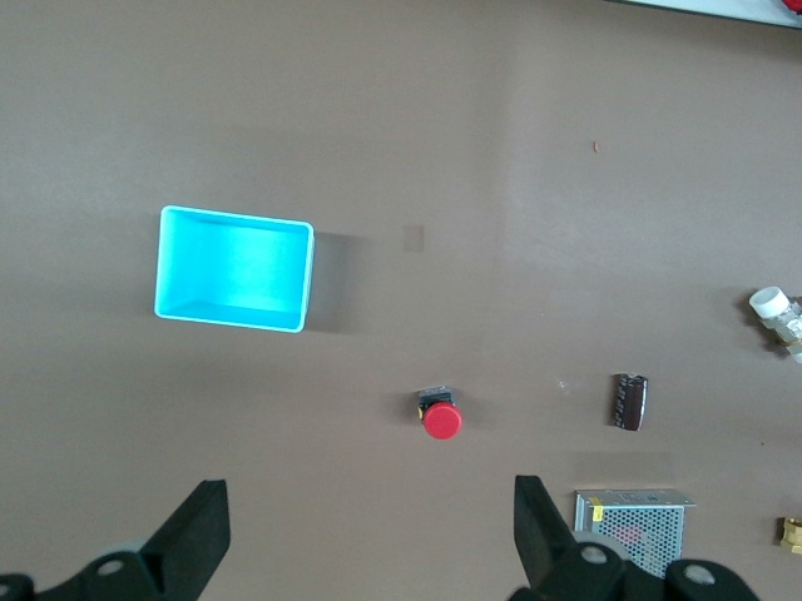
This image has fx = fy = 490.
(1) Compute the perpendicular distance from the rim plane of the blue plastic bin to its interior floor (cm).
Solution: 6.9 cm.
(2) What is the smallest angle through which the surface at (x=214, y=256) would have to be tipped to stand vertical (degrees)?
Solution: 85 degrees.
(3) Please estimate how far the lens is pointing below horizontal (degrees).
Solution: 83 degrees.
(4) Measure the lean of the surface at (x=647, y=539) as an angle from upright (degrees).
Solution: 89 degrees.
